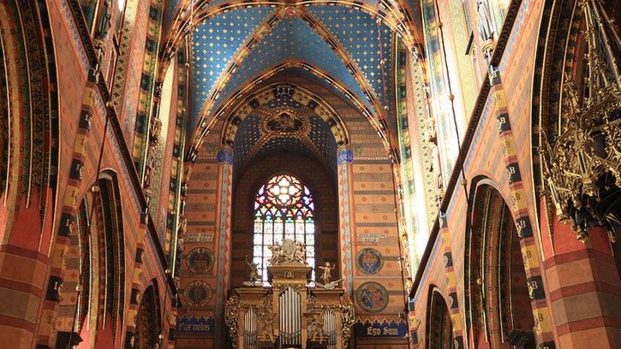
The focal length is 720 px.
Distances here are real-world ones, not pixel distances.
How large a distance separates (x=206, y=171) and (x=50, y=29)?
558 inches

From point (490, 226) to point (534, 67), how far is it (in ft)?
13.6

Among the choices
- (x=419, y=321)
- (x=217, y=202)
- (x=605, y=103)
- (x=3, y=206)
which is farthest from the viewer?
(x=217, y=202)

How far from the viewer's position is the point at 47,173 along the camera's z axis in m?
9.90

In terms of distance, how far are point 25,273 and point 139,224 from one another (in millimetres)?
6309

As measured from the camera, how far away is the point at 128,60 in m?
14.7

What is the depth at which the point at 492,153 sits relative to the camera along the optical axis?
39.1 ft

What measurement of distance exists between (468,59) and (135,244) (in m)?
7.82

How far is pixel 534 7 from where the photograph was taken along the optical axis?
9903 millimetres

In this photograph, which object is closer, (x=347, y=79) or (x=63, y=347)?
(x=63, y=347)

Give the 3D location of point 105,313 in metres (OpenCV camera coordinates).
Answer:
(-4.03, 2.74, 14.06)

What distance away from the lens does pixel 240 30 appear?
21771mm

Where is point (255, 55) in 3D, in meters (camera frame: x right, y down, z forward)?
(-1.76, -3.84, 22.97)

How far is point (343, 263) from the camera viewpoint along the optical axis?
74.3 feet

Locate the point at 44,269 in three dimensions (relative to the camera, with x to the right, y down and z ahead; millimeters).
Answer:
(-3570, 1285, 9555)

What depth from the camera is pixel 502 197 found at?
11967mm

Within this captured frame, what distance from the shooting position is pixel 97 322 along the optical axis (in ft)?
45.6

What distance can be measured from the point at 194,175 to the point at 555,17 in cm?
1583

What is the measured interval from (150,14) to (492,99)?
960cm

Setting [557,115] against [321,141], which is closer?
[557,115]

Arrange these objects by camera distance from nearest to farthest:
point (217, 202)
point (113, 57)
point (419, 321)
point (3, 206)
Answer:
point (3, 206) → point (113, 57) → point (419, 321) → point (217, 202)

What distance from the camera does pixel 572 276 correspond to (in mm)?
9363
